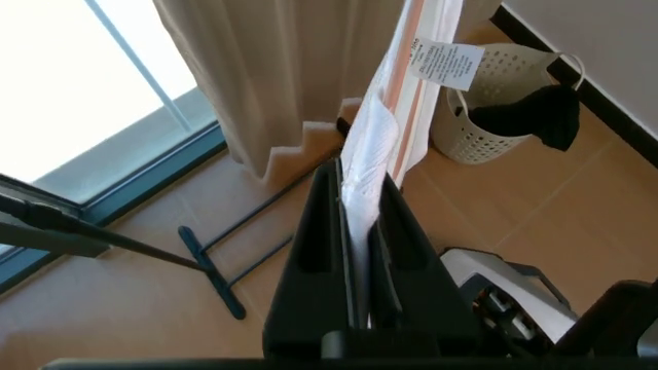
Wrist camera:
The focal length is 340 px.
Is the point at (308, 74) farther from the camera than the point at (642, 336), or is it the other way around? The point at (308, 74), I'd say.
Give the depth of the point at (213, 259) relative to the camera. (in centimeters) I'd say 119.0 centimetres.
Which is nearer to the camera, would you say: the point at (619, 171) or the point at (539, 69)? Looks like the point at (539, 69).
Is the point at (563, 254) less than 200 centimetres away from where the picture was taken? (Y/N) Y
I'd like to know the distance between the point at (563, 254) and the point at (642, 336). (in centimeters) About 106.8 centimetres.
Range to the point at (185, 301), in centimeters? It's 113.5 centimetres away.
